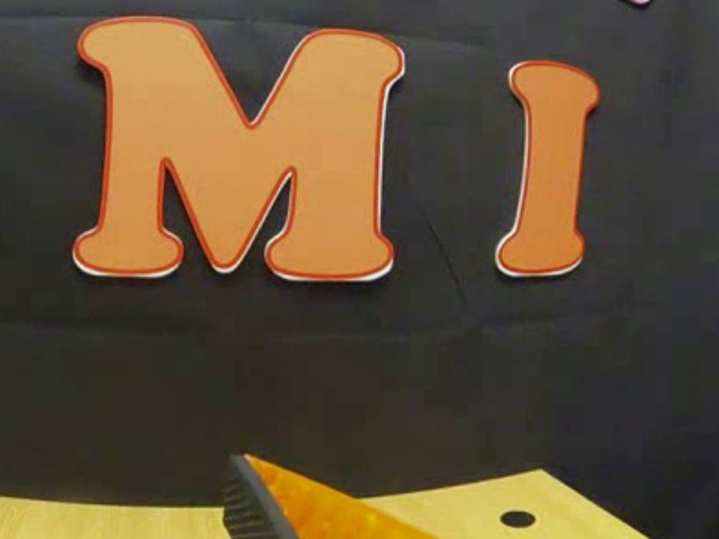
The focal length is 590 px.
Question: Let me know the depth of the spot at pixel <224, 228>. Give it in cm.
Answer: 66.4 centimetres

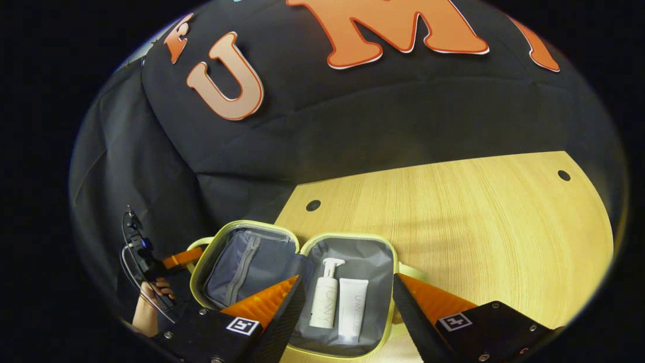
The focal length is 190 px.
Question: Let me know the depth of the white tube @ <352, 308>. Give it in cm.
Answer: 27.2 centimetres

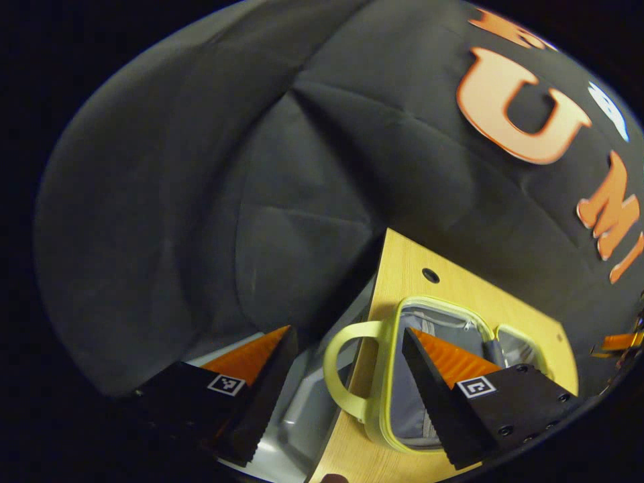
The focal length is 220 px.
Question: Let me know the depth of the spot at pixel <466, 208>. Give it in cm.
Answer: 46.0 centimetres

